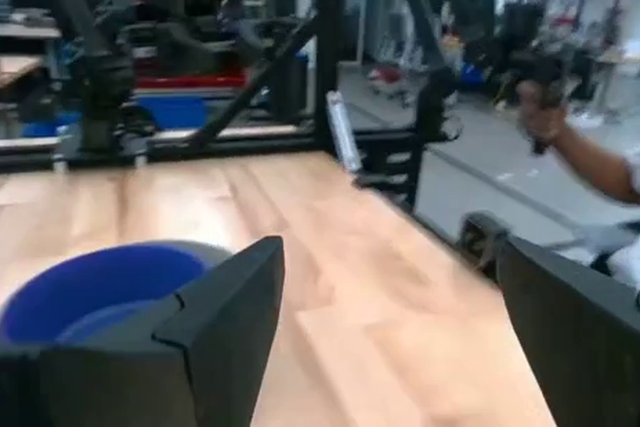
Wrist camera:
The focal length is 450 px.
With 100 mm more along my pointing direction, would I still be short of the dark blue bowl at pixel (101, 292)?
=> Yes.
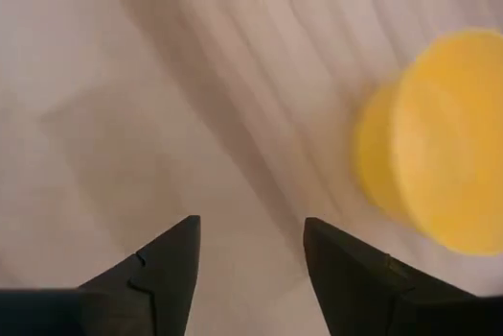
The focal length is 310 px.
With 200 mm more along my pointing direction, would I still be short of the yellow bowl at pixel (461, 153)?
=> No.
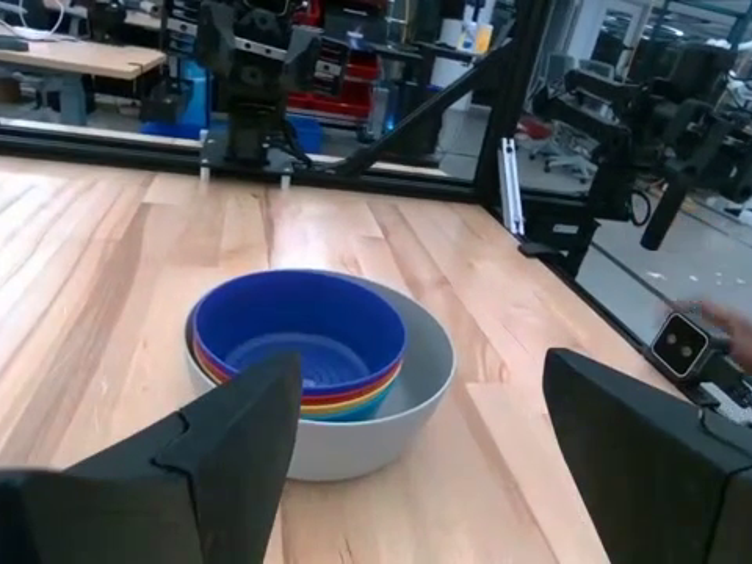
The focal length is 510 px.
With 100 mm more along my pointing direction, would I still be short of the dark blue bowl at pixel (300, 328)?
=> Yes.
